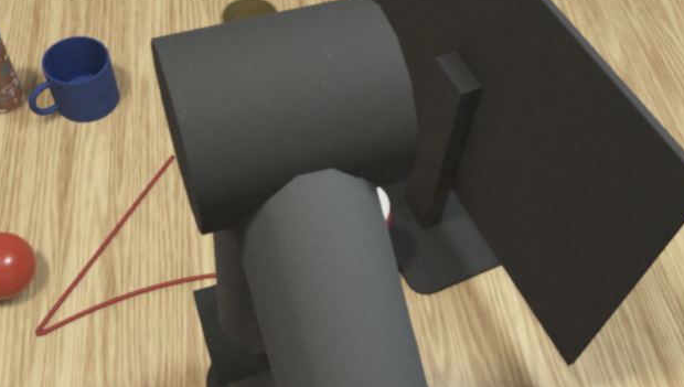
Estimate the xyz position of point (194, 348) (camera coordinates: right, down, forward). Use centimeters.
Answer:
(-17.3, 18.3, 92.5)

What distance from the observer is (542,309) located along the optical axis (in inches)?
33.62

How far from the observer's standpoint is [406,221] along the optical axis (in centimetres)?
102.9

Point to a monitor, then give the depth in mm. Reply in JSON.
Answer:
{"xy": [515, 129], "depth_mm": 776}

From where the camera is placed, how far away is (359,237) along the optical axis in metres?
0.35

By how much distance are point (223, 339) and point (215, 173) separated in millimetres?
404

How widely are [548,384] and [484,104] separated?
34.9 centimetres

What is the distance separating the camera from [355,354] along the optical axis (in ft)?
1.13

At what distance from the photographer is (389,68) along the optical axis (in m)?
0.33

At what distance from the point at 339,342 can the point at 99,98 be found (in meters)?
0.83

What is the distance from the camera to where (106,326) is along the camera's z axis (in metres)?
0.93

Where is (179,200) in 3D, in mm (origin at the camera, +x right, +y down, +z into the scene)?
(-216, 9, 1038)

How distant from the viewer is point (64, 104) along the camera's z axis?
42.15 inches

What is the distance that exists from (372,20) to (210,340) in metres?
0.43

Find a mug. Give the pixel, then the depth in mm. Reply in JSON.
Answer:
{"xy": [76, 67], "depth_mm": 1125}

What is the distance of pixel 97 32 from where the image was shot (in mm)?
1199
